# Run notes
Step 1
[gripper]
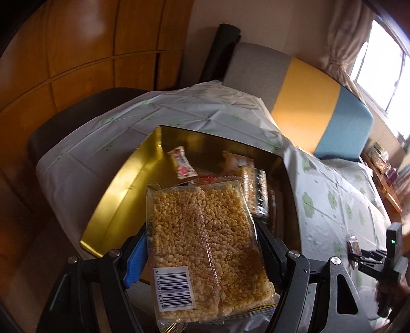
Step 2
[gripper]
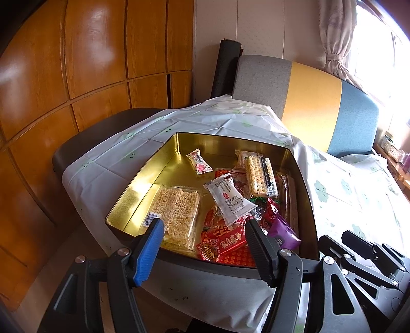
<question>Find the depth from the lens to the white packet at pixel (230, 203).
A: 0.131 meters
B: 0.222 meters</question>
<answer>B</answer>
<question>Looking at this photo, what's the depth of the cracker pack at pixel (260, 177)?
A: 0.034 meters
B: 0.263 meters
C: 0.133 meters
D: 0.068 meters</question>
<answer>B</answer>
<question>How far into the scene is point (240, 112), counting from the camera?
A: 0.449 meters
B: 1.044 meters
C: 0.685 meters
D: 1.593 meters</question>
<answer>C</answer>
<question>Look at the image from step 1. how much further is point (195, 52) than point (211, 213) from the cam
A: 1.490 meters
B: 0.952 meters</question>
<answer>B</answer>
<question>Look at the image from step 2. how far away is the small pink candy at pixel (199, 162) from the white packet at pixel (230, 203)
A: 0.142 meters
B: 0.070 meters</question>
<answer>A</answer>
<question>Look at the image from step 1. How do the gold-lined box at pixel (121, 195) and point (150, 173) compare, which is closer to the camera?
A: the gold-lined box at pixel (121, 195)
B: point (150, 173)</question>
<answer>A</answer>
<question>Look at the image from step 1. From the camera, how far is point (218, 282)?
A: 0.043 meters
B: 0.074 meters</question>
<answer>B</answer>
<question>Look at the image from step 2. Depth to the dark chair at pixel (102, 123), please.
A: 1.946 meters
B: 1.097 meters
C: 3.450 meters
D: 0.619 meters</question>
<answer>D</answer>
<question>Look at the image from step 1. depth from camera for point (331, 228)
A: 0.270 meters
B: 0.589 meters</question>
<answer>A</answer>
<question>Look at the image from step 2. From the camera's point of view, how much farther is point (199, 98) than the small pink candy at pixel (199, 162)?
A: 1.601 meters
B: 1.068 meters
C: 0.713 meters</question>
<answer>B</answer>
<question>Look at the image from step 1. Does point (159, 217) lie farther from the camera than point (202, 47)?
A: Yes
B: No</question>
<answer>B</answer>
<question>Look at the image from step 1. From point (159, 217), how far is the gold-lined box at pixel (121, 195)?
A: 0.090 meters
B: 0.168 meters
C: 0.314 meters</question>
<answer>B</answer>
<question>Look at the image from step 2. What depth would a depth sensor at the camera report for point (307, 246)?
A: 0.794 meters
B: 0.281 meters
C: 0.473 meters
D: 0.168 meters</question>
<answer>D</answer>
